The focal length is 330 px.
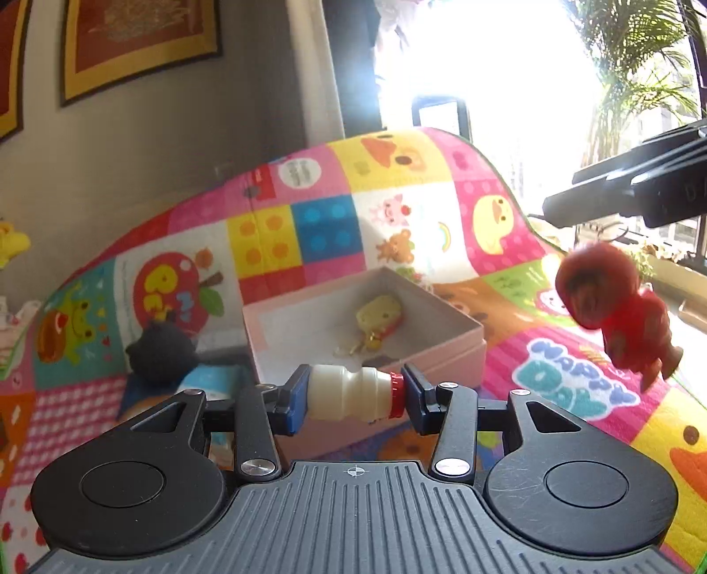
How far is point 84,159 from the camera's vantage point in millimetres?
874

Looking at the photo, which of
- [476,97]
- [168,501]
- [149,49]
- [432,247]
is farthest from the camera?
[476,97]

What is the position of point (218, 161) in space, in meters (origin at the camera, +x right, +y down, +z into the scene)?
(-0.523, -0.502, 1.128)

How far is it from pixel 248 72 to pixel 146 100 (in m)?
0.42

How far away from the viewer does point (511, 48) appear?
172.2cm

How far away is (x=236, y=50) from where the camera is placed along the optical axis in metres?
0.98

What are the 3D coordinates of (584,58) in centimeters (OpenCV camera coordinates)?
(132.0, -133.0, 116.9)

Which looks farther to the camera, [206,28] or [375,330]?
[206,28]

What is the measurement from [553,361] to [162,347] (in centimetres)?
44.2

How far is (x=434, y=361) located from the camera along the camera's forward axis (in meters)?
0.26

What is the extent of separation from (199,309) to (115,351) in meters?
0.15

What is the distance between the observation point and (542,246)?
620 millimetres

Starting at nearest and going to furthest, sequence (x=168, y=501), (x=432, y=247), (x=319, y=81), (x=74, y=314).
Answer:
1. (x=168, y=501)
2. (x=74, y=314)
3. (x=432, y=247)
4. (x=319, y=81)

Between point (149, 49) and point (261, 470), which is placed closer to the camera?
point (261, 470)

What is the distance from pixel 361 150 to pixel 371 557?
59.1 centimetres

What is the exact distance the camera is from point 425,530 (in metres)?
0.04

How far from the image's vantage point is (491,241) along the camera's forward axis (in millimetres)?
603

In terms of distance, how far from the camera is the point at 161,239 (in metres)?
0.44

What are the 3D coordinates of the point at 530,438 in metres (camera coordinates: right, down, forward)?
(0.042, 0.035, 0.064)

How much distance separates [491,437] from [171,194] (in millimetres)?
1158

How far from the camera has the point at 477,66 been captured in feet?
6.85

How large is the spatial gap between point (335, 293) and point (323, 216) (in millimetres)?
141

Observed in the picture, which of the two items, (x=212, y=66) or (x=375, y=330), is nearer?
(x=375, y=330)
